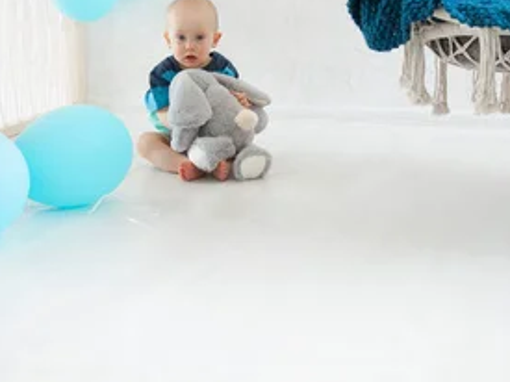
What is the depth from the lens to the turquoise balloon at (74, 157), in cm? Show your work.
Edge pixels: (15, 145), (133, 145)
True size parallel to the image plane ~ 23.3 cm
Apparent size = 133 - 15 = 118 px
Focal length ~ 1030 px
Distance from the camera = focal length * true size / apparent size = 1030 * 23.3 / 118 = 203.4 cm
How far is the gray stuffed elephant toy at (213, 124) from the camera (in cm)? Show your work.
Edge pixels: (211, 72), (211, 174)
True size parallel to the image plane ~ 23.2 cm
Apparent size = 174 - 72 = 102 px
Distance from the camera = focal length * true size / apparent size = 1030 * 23.2 / 102 = 234.3 cm
